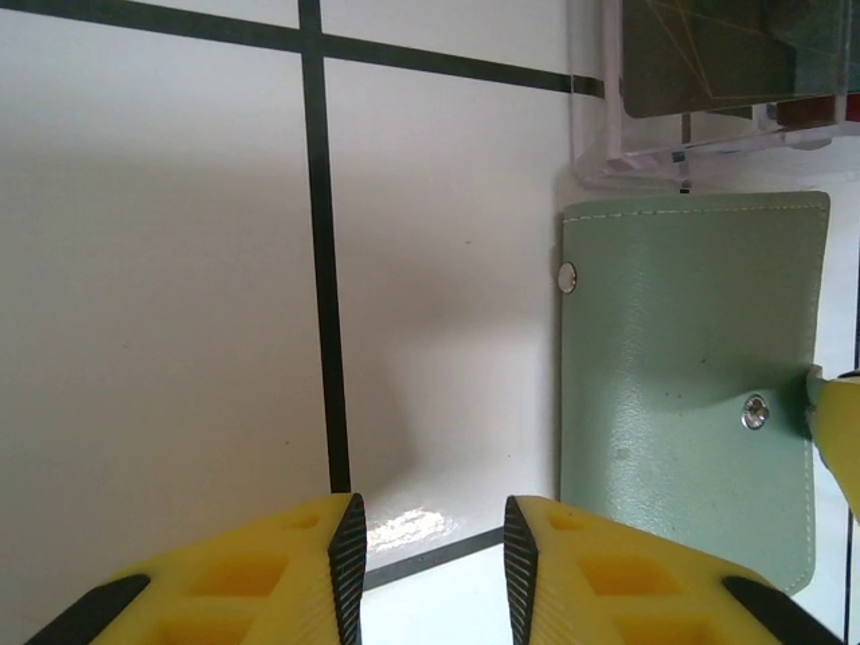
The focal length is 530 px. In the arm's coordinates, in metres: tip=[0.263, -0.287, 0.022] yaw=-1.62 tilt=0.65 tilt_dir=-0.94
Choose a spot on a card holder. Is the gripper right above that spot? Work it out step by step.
Card holder: at (685, 390)
Spot straight below the gripper: (400, 494)
Error right in the picture ≈ 0.053 m
Error up in the picture ≈ 0.020 m
Picture right, in the arm's axes = (cos(yaw), sin(yaw)) = (cos(-1.62), sin(-1.62)) = (-0.049, -0.999)
Picture up, in the arm's axes = (-sin(yaw), cos(yaw)) = (0.999, -0.049)
Move = error right × picture right + error up × picture up = 0.053 × (-0.049, -0.999) + 0.020 × (0.999, -0.049) = (0.017, -0.054) m
Target = tip + move = (0.263, -0.287) + (0.017, -0.054) = (0.280, -0.341) m
Distance to move = √(0.017² + (-0.054)²) = 0.057 m
Lined up (within 0.02 m)? 0.057 ≥ 0.02, so no
